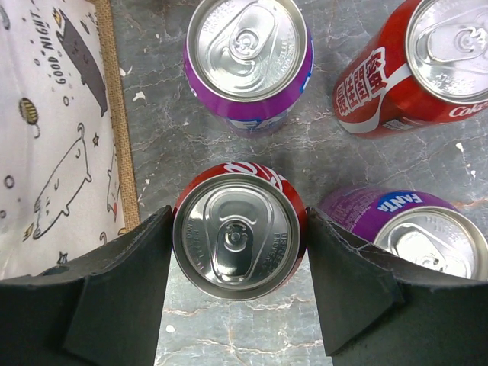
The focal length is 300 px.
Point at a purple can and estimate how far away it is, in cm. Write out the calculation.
Position in the image: (248, 55)
Endpoints: (184, 68), (312, 68)
Size in the image = 312 − 184 = 128 px
Actual size ≈ 6.0 cm
Distance = focal length × actual size ÷ size in the image = 300 × 6.0 ÷ 128 = 14.1 cm
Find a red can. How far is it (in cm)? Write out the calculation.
Position in the image: (241, 215)
Endpoints: (239, 162), (239, 299)
Size in the image = 299 − 162 = 137 px
Actual size ≈ 5.9 cm
Distance = focal length × actual size ÷ size in the image = 300 × 5.9 ÷ 137 = 12.9 cm
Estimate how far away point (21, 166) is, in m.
0.122
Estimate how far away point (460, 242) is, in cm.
13.3
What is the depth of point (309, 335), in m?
0.252
